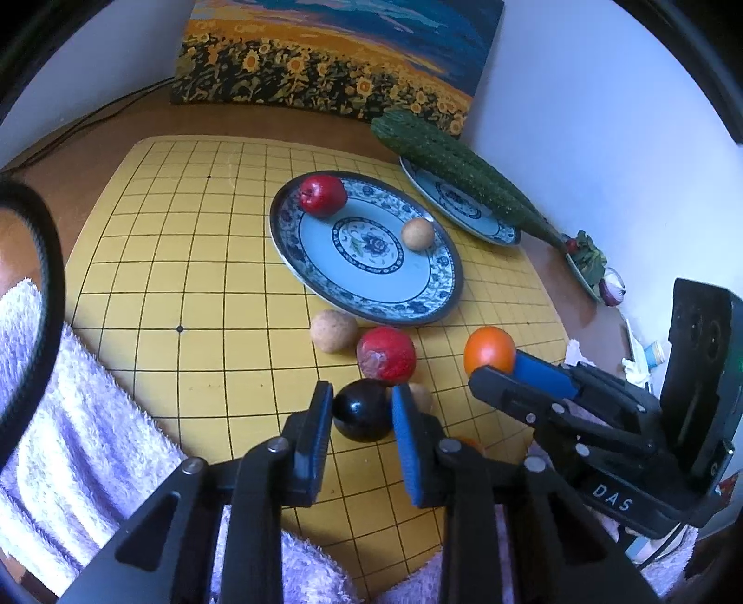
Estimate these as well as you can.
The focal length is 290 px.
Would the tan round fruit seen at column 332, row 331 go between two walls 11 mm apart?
No.
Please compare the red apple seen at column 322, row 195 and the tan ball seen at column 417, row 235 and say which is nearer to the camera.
red apple
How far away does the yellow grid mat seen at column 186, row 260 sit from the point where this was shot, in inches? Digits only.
5.6
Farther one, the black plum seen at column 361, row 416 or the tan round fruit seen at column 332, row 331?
tan round fruit
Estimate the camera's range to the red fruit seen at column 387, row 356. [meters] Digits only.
0.134
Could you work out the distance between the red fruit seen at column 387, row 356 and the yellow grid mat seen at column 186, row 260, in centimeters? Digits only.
12.6
